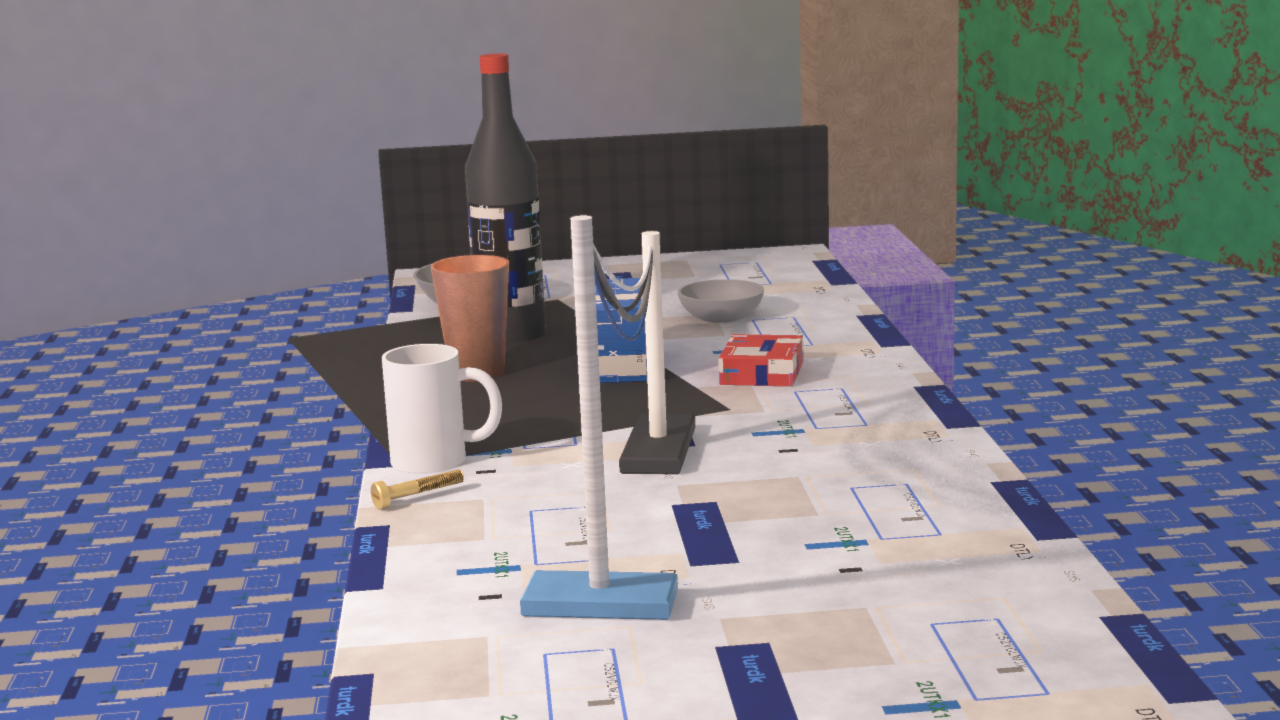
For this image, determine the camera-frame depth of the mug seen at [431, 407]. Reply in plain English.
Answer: Somewhere near 5.0ft.
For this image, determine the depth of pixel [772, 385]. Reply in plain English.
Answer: The camera is 5.7ft from pixel [772, 385].
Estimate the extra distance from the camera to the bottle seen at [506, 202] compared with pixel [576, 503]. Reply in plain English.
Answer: Roughly 1.4ft farther from the camera.
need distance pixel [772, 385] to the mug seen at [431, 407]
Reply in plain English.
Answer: It comes to 1.2ft.
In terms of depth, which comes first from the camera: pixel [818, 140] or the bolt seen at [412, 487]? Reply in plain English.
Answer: Going with the bolt seen at [412, 487].
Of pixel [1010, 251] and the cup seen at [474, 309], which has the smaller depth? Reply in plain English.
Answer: The nearer one is the cup seen at [474, 309].
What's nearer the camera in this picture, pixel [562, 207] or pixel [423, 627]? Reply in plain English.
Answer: Pixel [423, 627] sits closer.
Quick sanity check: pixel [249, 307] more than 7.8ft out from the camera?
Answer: Yes
